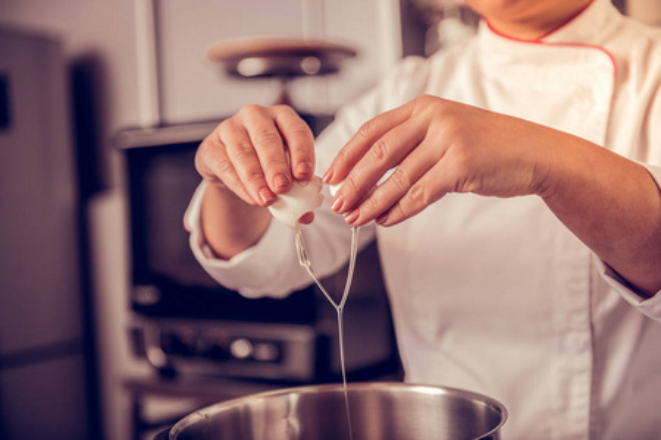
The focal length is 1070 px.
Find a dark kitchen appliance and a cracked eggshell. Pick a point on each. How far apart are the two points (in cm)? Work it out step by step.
Dark kitchen appliance: at (218, 311), depth ≈ 159.8 cm
Cracked eggshell: at (297, 201), depth ≈ 82.4 cm
Difference across the image ≈ 20.7 cm
Depth difference = 159.8 − 82.4 = 77.4 cm
Distance = √(difference across the image² + depth difference²) = √(20.7² + 77.4²) = 80.1 cm
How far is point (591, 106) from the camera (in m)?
0.994
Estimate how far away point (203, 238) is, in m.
1.006
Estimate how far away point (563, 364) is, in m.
0.987
